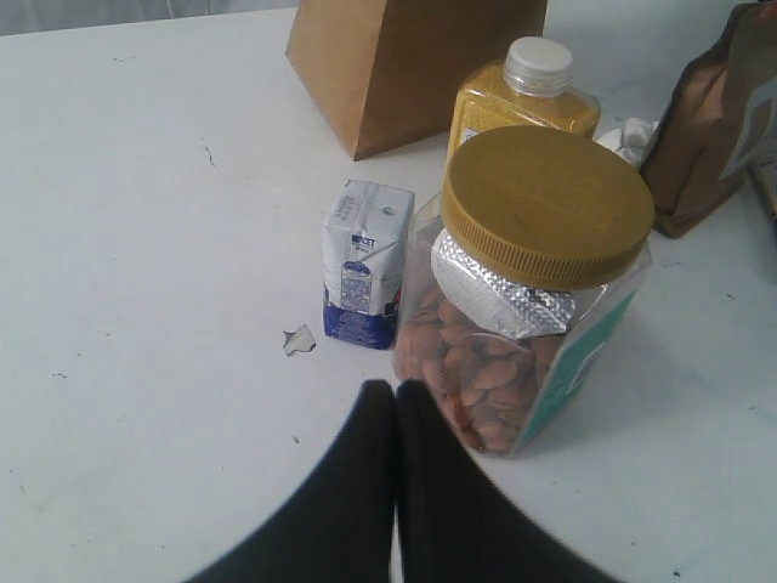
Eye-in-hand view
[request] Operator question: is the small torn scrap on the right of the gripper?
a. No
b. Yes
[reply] a
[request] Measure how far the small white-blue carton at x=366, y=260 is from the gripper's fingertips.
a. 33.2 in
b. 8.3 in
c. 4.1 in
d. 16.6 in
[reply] b
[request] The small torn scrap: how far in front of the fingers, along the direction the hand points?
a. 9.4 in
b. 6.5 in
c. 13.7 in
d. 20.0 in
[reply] a
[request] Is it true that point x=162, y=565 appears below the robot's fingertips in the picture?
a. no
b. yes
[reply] b
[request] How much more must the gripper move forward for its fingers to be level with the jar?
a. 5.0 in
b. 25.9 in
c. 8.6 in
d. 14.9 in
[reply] a
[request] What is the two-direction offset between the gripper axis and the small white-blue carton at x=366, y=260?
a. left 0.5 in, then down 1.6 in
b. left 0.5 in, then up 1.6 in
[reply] a
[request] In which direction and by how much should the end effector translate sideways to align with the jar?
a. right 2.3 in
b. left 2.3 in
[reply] a
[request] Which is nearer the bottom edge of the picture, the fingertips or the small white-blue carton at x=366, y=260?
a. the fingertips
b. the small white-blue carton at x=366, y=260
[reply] a
